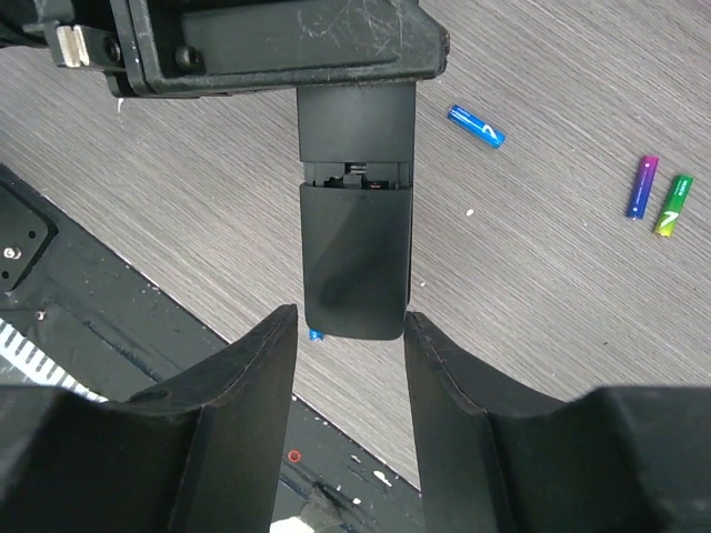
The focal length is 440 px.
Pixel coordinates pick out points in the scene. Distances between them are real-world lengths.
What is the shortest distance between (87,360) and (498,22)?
15.84 inches

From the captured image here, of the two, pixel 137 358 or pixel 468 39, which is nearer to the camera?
pixel 468 39

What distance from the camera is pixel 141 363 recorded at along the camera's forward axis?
343 millimetres

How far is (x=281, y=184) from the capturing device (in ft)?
1.06

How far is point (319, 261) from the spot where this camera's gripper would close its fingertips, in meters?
0.02

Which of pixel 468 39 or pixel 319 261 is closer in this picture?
pixel 319 261

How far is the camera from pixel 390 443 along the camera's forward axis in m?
0.33

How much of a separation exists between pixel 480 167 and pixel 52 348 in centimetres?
36.2

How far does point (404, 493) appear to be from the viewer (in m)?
0.33

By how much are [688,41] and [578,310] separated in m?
0.20

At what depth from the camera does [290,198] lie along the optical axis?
1.065ft

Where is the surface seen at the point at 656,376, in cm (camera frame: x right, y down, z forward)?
(21.6, 8.0, 31.1)

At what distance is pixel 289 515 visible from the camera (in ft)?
1.11

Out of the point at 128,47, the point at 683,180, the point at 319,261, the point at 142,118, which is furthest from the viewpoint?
the point at 142,118

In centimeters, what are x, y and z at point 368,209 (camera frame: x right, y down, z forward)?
(0.4, -1.9, 14.4)

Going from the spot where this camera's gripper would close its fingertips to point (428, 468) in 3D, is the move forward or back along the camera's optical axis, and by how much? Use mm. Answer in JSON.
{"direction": "back", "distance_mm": 47}

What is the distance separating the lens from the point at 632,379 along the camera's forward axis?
31.2 cm

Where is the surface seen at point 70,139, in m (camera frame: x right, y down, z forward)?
(-0.224, -0.099, 0.336)

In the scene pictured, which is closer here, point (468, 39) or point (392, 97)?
point (392, 97)

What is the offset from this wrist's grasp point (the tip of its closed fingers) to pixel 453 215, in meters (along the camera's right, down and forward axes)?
(0.073, -0.054, 0.166)

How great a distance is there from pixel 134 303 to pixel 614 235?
36.3cm

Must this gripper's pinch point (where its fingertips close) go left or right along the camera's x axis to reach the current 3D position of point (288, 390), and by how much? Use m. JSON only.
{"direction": "left", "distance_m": 0.019}

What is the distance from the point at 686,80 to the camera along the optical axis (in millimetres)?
295

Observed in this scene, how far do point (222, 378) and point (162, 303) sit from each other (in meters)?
0.28

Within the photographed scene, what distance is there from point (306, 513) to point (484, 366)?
0.31m

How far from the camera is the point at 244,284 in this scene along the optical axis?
1.091 ft

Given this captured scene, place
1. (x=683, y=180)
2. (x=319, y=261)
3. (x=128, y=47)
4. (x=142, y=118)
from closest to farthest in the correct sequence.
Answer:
(x=128, y=47) → (x=319, y=261) → (x=683, y=180) → (x=142, y=118)
